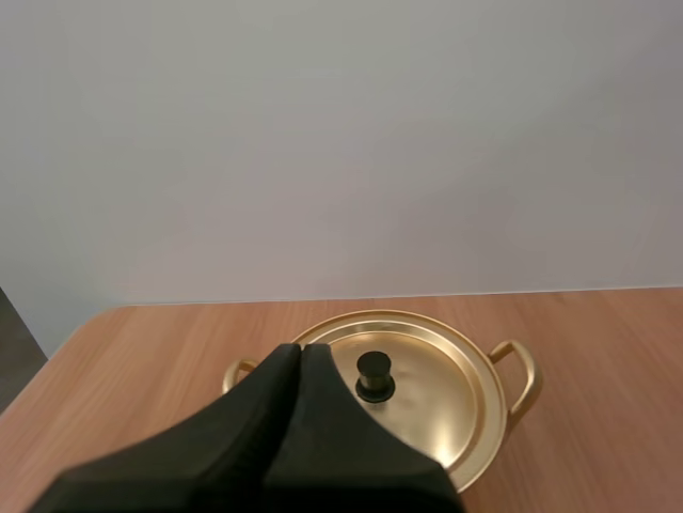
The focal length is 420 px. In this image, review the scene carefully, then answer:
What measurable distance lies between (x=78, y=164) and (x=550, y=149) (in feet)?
1.480

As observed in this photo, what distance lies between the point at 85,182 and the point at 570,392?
1.628ft

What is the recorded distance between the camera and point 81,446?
0.343 metres

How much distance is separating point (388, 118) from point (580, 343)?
28.2cm

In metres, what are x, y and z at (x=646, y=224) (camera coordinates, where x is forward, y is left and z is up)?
(0.422, -0.305, 0.031)

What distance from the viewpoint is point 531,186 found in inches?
15.88

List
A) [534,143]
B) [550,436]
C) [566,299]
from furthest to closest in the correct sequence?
1. [566,299]
2. [534,143]
3. [550,436]

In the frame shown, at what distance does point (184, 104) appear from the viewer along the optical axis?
368 millimetres

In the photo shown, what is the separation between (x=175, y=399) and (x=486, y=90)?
39.1cm

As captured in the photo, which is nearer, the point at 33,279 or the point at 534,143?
the point at 534,143

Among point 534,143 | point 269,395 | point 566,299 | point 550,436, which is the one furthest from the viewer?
point 566,299

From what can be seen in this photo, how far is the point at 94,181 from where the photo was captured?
41.1 centimetres

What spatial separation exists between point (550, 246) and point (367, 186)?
0.206m

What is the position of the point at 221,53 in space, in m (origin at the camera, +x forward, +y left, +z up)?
(0.345, 0.107, 0.168)

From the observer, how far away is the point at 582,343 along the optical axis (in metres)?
0.400

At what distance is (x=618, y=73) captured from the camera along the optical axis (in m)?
0.347

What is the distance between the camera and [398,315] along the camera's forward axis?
0.351 meters

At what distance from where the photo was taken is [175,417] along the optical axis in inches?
14.23

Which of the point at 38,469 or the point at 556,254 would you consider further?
the point at 556,254

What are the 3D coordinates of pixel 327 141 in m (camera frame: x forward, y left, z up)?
(0.384, 0.020, 0.105)

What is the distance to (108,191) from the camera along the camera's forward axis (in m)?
0.417

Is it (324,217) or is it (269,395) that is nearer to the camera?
(269,395)

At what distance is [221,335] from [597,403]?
36.1cm
